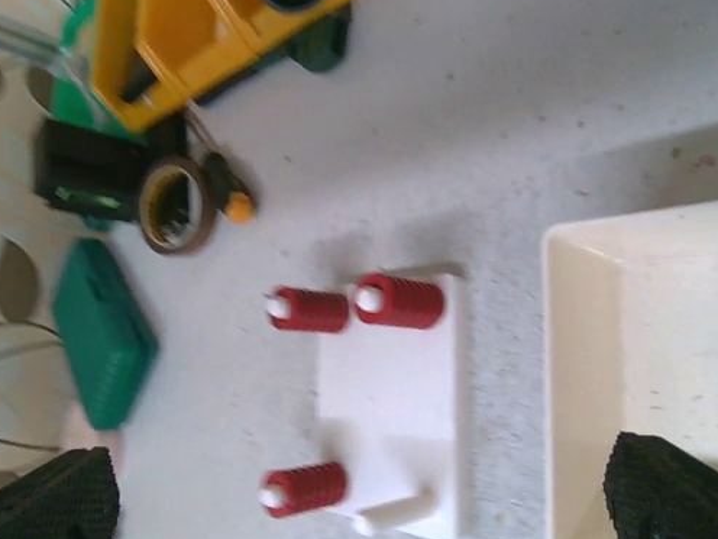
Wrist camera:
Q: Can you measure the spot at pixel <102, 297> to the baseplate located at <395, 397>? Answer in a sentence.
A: Measured point to point, the spot at pixel <102, 297> and the baseplate located at <395, 397> are 41.3cm apart.
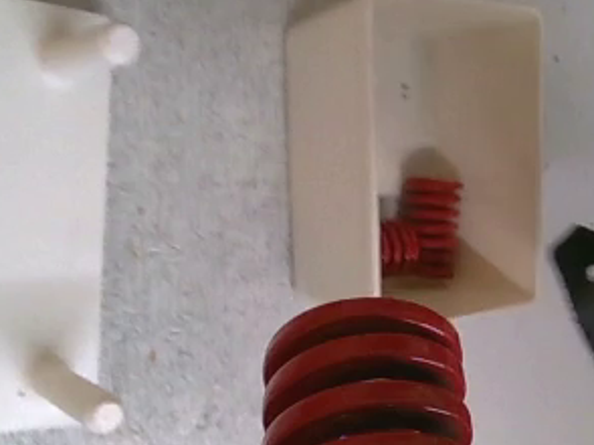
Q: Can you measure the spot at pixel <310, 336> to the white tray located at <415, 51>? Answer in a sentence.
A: Measured point to point, the spot at pixel <310, 336> and the white tray located at <415, 51> are 33.7cm apart.
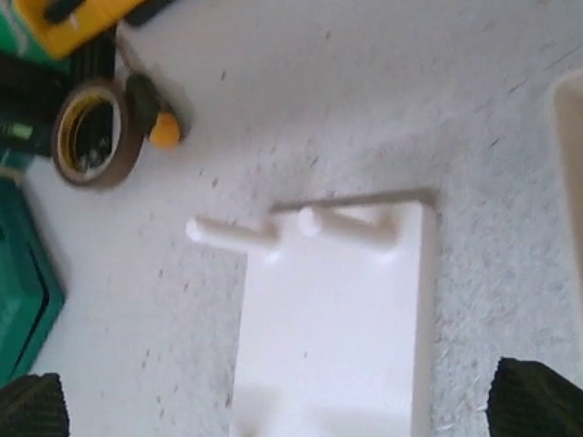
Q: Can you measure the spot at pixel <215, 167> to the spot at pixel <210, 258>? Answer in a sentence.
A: Measured point to point, the spot at pixel <215, 167> and the spot at pixel <210, 258> are 6.7cm apart.
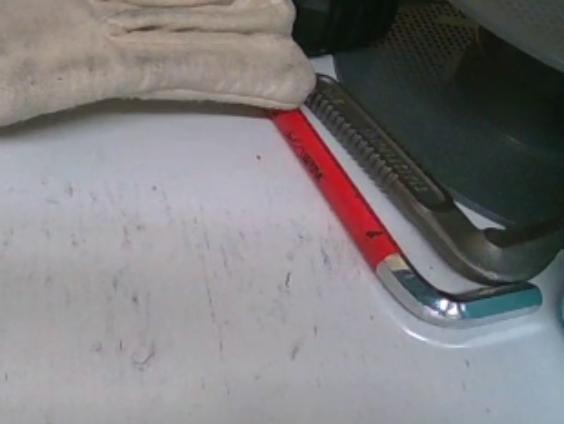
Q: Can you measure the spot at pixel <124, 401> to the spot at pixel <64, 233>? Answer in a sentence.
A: Measured point to point, the spot at pixel <124, 401> and the spot at pixel <64, 233> are 6.2cm apart.
